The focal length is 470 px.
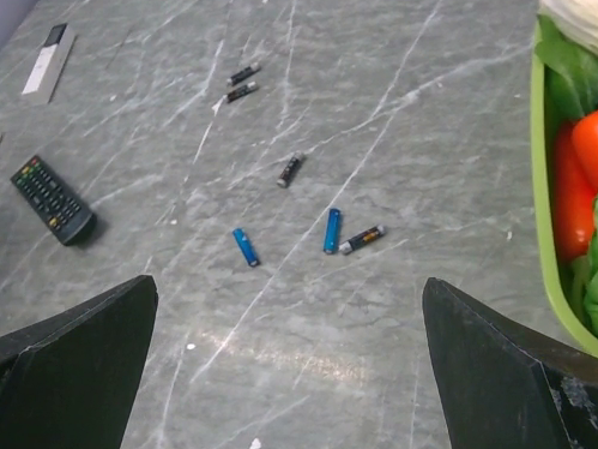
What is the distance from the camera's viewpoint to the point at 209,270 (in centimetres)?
46.1

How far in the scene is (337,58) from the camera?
1.825 ft

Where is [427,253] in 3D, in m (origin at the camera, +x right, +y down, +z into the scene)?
(0.109, 0.025, 0.401)

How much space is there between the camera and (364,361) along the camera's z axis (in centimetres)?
37.2

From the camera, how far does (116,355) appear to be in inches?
4.70

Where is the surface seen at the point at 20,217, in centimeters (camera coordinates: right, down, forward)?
(-34.6, -0.8, 58.6)

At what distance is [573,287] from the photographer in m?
0.322

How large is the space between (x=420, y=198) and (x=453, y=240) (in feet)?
0.172

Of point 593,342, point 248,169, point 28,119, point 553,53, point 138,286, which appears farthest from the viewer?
point 28,119

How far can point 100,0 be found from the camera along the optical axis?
80.9cm

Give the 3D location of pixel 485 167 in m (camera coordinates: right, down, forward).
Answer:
(0.169, -0.052, 0.425)

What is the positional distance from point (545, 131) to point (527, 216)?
7.9 centimetres

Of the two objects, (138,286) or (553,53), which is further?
(553,53)

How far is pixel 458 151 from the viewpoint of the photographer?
442 millimetres

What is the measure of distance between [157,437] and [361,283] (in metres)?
0.215

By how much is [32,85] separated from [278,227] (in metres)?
0.479

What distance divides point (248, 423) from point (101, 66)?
1.872 feet

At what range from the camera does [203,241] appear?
481 millimetres

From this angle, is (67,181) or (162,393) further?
(67,181)

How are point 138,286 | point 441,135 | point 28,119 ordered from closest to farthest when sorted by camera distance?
point 138,286 < point 441,135 < point 28,119

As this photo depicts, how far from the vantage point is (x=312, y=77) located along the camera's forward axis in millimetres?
553

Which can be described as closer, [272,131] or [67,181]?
[272,131]

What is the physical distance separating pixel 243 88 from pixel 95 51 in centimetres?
31.5
